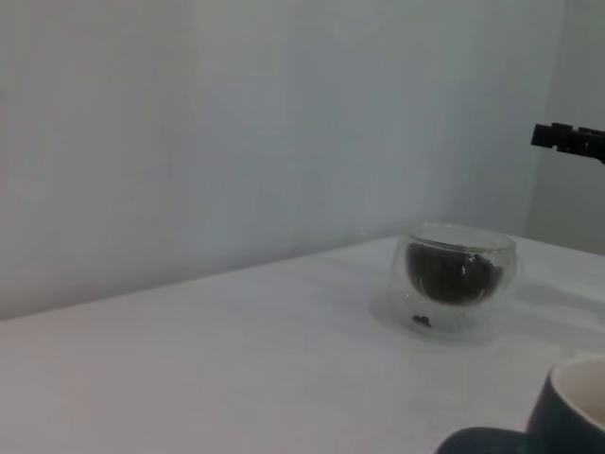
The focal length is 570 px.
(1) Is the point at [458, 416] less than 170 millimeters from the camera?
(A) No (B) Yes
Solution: (A) No
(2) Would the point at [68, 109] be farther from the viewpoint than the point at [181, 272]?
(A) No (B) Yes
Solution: (A) No
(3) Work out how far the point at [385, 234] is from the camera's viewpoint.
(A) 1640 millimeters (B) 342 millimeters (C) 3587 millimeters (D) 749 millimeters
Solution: (D) 749 millimeters
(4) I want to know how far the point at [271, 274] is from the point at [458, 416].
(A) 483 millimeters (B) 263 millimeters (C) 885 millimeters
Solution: (B) 263 millimeters
